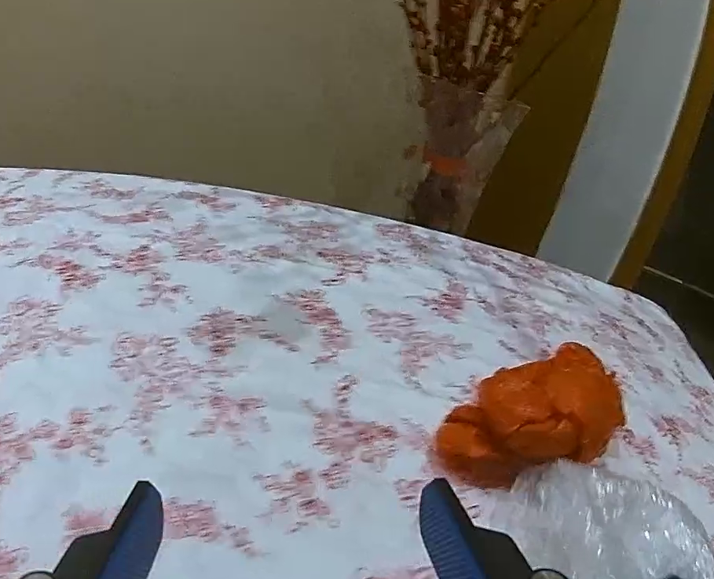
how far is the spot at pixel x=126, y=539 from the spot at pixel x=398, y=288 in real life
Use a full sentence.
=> Measured point to point, the spot at pixel x=398, y=288 and the spot at pixel x=126, y=539 are 27.4 centimetres apart.
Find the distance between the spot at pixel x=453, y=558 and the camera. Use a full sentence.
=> Relative to the camera, the spot at pixel x=453, y=558 sits at a depth of 8.7 centimetres.
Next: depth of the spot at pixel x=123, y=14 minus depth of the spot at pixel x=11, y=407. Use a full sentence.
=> From the camera, the spot at pixel x=123, y=14 is more distant than the spot at pixel x=11, y=407 by 45.6 centimetres.
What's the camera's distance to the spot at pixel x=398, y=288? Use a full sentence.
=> Along the camera's viewing axis, the spot at pixel x=398, y=288 is 33.7 centimetres out.
